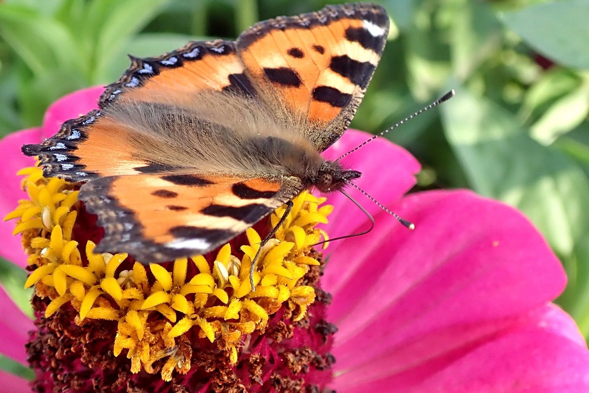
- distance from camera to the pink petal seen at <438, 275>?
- 3.4 in
